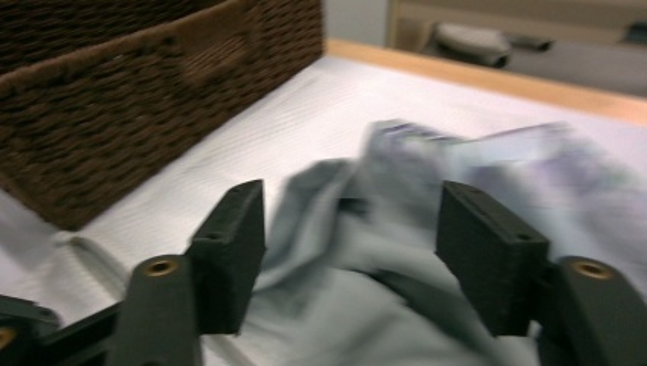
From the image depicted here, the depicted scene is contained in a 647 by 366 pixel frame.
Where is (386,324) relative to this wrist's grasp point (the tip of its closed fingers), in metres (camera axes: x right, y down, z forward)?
(0.027, 0.073, 0.074)

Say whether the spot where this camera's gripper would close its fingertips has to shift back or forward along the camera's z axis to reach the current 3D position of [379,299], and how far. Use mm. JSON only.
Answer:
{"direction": "forward", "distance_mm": 81}

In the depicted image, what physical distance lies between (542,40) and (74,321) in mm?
2165

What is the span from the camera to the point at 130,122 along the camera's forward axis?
0.870 ft

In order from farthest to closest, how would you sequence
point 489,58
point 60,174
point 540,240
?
point 489,58 > point 60,174 > point 540,240

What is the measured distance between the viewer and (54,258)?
236 millimetres

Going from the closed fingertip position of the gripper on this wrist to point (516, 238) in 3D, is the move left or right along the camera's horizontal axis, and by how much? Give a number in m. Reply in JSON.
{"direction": "right", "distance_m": 0.032}

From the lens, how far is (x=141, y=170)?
0.286m

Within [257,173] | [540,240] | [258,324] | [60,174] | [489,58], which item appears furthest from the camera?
[489,58]

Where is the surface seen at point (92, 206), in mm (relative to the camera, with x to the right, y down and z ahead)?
(-182, 19, 260)

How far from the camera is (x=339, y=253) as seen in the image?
0.219 m

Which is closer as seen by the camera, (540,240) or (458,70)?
(540,240)

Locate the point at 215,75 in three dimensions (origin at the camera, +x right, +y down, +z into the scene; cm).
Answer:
(-10.3, -10.4, 32.0)

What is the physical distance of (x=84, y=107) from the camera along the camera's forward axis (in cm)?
23.1

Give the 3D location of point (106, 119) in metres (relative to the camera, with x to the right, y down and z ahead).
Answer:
(-0.162, -0.047, 0.247)

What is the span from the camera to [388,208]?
239 mm

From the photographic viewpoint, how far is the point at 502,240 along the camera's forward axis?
71 millimetres

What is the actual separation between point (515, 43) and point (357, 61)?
1.761 meters

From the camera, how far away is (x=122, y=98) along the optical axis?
251 millimetres

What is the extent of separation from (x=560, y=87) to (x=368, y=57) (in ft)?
0.805

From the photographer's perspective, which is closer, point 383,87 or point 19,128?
point 19,128

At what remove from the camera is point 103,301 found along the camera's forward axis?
0.211 metres

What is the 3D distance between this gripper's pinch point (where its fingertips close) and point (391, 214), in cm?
13.1

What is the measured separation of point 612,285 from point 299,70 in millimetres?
412

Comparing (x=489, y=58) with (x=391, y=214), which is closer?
(x=391, y=214)

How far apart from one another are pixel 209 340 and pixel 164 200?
0.132 m

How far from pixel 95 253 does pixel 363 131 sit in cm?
24.7
